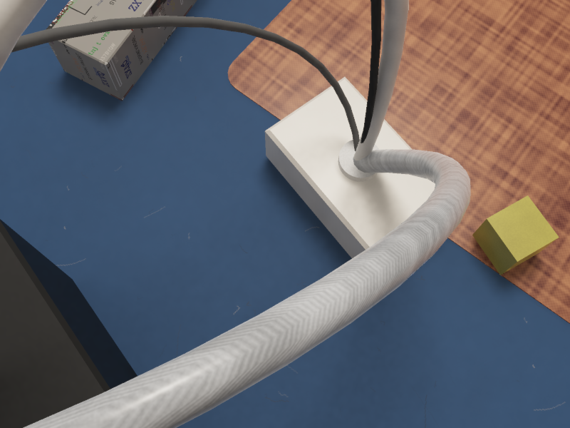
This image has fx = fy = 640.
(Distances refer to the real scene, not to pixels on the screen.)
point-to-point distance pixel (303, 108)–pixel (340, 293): 22.7 centimetres
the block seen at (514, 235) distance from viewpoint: 33.5 centimetres
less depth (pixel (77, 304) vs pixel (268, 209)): pixel (77, 304)
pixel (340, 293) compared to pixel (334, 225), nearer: pixel (340, 293)
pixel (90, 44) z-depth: 36.0 centimetres
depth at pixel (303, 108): 35.2 centimetres
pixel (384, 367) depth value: 33.9 centimetres
